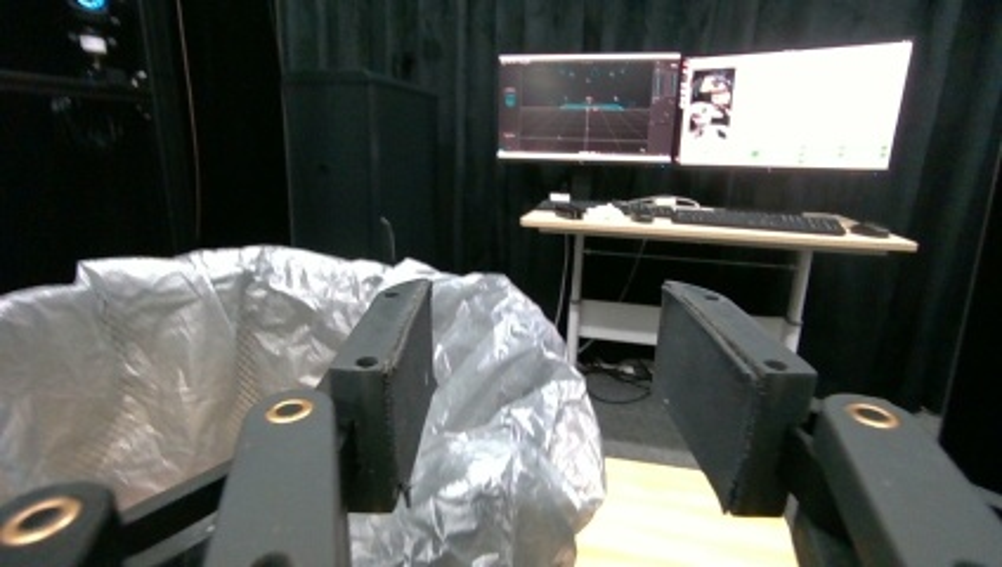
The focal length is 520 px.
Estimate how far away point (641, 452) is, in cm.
161.1
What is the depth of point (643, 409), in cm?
185.9
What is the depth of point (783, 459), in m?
0.072
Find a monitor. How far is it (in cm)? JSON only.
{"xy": [587, 102], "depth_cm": 170.9}
